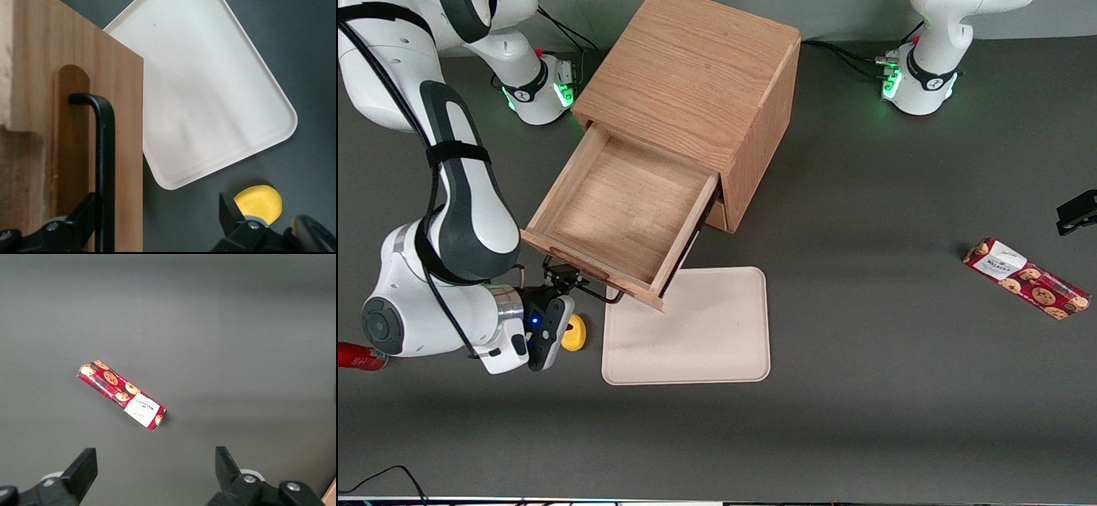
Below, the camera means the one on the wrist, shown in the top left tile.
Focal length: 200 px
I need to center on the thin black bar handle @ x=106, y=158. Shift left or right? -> Confirmed: left.
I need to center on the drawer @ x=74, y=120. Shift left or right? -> Confirmed: left.
